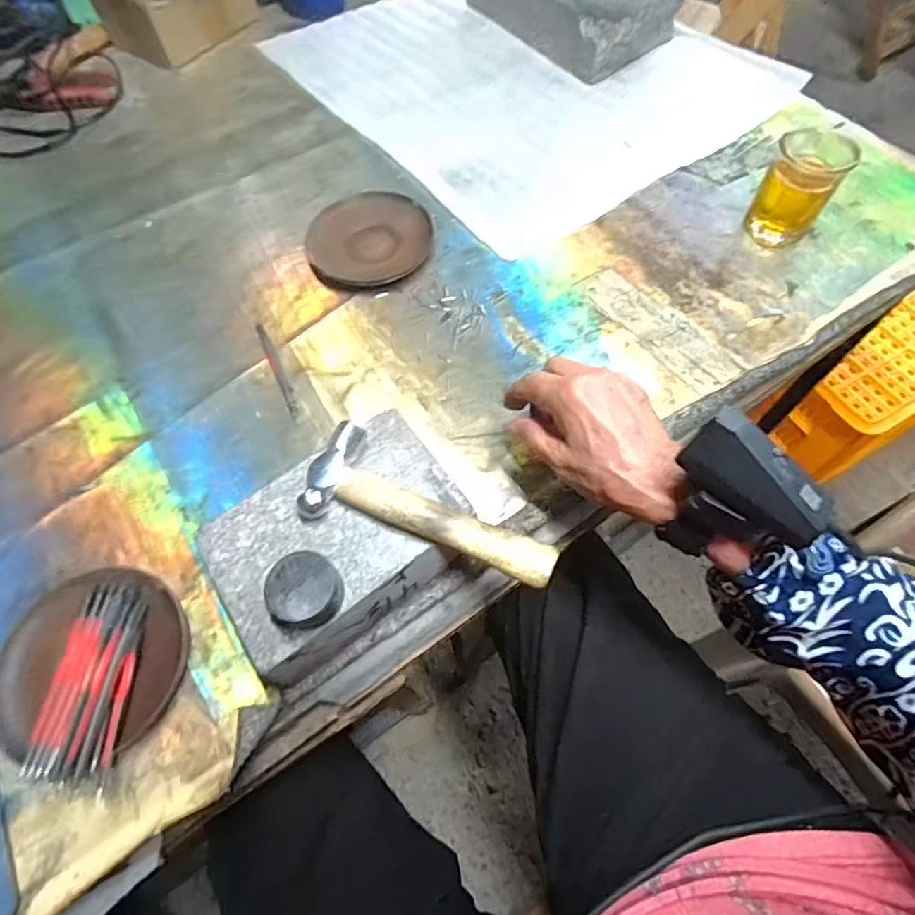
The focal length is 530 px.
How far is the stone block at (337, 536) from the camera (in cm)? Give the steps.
Edge pixels: (230, 616), (445, 472)
Physical span parallel to the image plane ~ 16.4 cm
Span in pixels = sqrt((445 - 230)**2 + (616 - 472)**2) = 259 px
Depth = focal length * physical span / span in pixels = 530 * 16.4 / 259 = 33.6 cm
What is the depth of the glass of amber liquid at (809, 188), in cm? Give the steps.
Edge pixels: (837, 130), (755, 241)
Physical span parallel to the image plane ~ 12.0 cm
Span in pixels = sqrt((837 - 755)**2 + (241 - 130)**2) = 138 px
Depth = focal length * physical span / span in pixels = 530 * 12.0 / 138 = 46.1 cm
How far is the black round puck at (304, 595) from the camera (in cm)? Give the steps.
Edge pixels: (263, 590), (345, 590)
Physical span parallel to the image plane ~ 4.4 cm
Span in pixels = 345 - 263 = 82 px
Depth = focal length * physical span / span in pixels = 530 * 4.4 / 82 = 28.4 cm
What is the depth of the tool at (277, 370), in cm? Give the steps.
Edge pixels: (258, 323), (297, 416)
Physical span parallel to the image plane ~ 8.3 cm
Span in pixels = sqrt((297 - 258)**2 + (416 - 323)**2) = 101 px
Depth = focal length * physical span / span in pixels = 530 * 8.3 / 101 = 43.6 cm
